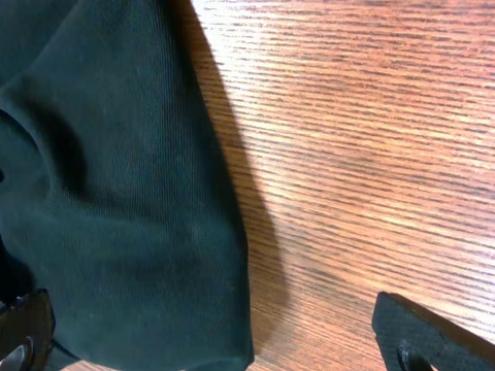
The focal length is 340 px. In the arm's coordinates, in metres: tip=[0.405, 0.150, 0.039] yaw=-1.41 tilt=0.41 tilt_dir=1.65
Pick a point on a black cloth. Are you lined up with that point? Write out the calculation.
Black cloth: pixel (64, 189)
Going straight down, the gripper lands at: (270, 226)
Gap right in the picture ≈ -0.091 m
Gap up in the picture ≈ 0.009 m
Picture right, in the arm's axes = (cos(yaw), sin(yaw)) = (cos(-1.41), sin(-1.41)) = (0.160, -0.987)
Picture up, in the arm's axes = (-sin(yaw), cos(yaw)) = (0.987, 0.160)
Move = gap right × picture right + gap up × picture up = -0.091 × (0.160, -0.987) + 0.009 × (0.987, 0.160) = (-0.006, 0.091) m
Target = tip + move = (0.405, 0.150) + (-0.006, 0.091) = (0.399, 0.241) m
Length of the move = √((-0.006)² + 0.091²) = 0.091 m
Lined up (within 0.02 m)? 0.091 ≥ 0.02, so no
